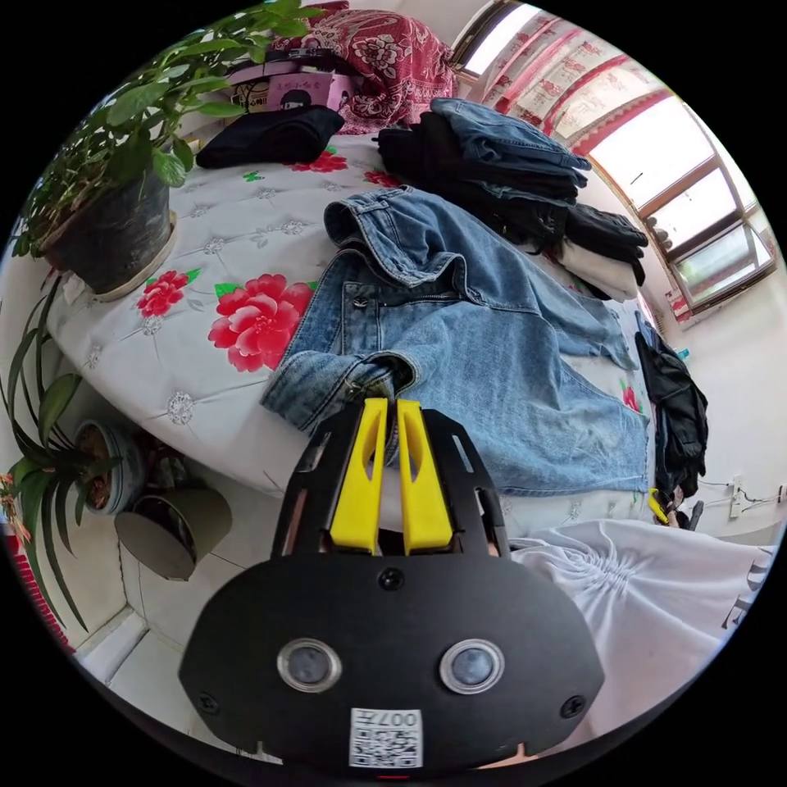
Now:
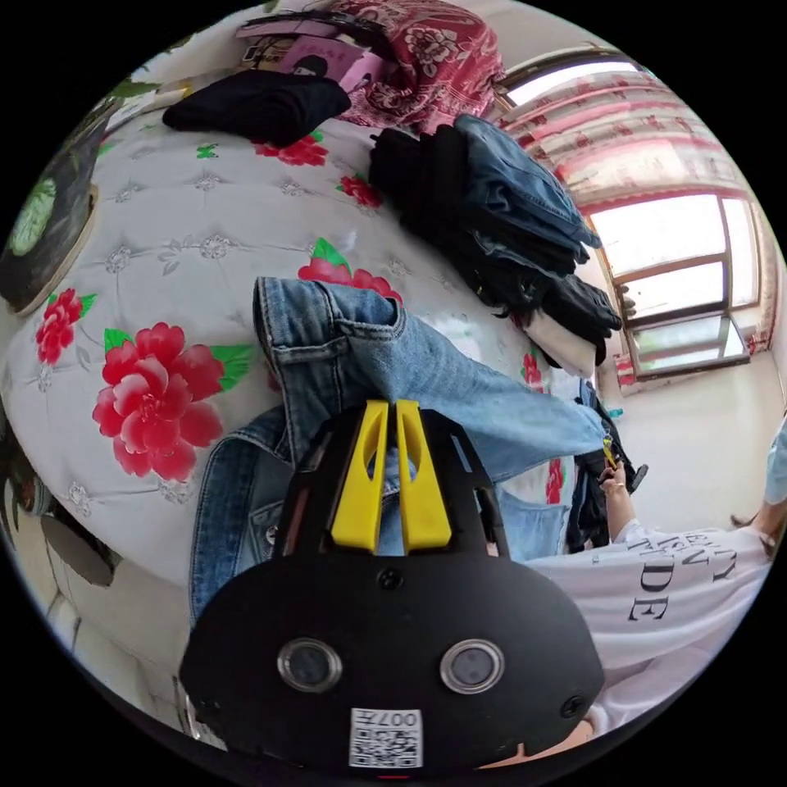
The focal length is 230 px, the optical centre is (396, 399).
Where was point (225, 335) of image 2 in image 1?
[317, 275]
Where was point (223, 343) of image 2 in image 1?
[316, 279]
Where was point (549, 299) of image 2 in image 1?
[571, 228]
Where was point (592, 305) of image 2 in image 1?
[612, 226]
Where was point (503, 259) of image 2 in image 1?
[514, 198]
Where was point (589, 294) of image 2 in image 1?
[608, 218]
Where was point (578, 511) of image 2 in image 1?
[663, 453]
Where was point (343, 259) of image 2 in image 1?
hidden
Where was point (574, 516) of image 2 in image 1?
[659, 459]
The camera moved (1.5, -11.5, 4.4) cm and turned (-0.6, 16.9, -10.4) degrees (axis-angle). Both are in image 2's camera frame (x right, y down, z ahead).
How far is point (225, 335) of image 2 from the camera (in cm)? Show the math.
Match in image 1: (317, 275)
Lens distortion: too large to triangulate
Depth by eye ≈ 16.0 cm
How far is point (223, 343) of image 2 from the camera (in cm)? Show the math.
Match in image 1: (316, 279)
Lens distortion: too large to triangulate
Depth by eye ≈ 15.9 cm
